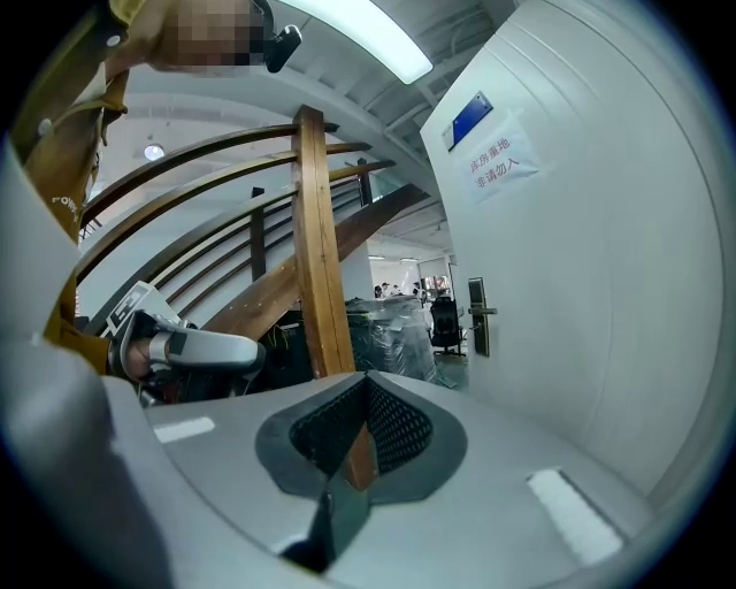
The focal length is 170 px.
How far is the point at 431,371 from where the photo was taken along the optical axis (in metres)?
1.445

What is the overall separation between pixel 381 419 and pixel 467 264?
765 mm

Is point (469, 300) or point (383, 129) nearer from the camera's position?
point (469, 300)

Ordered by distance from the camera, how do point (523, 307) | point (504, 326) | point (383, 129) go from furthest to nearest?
point (383, 129)
point (504, 326)
point (523, 307)

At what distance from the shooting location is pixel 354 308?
1.361 metres

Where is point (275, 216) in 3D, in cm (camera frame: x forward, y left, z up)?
(194.6, 118.6, 94.1)

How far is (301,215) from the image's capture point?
720 millimetres

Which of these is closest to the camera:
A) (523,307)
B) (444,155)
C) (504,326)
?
(523,307)

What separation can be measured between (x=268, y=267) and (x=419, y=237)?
13.119 feet

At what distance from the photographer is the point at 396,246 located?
4856 mm

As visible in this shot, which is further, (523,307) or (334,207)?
(334,207)

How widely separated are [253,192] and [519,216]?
240.9 cm

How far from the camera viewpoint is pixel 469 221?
2.098ft

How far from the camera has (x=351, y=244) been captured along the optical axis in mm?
1059

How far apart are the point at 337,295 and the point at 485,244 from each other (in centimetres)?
65.2

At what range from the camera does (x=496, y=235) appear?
0.536m

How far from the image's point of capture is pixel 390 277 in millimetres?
4927

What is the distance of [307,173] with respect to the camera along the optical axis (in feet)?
2.376

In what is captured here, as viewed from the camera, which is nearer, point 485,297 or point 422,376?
point 485,297

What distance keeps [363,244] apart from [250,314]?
2647 millimetres

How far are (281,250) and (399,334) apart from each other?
170.9cm

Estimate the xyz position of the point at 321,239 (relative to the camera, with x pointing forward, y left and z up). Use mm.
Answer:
(746, 214, 230)

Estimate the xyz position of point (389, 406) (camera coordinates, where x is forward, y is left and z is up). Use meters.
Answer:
(0.082, -0.011, -0.061)
